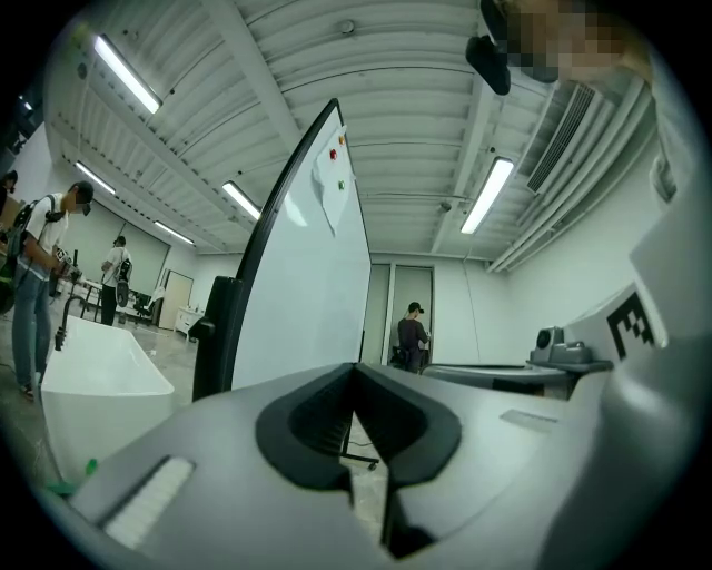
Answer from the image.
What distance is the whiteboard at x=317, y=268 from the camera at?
It's 13.9 in away.
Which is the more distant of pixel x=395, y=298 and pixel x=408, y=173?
The more distant is pixel x=395, y=298.
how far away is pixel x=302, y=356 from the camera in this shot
Depth: 12.2 in.
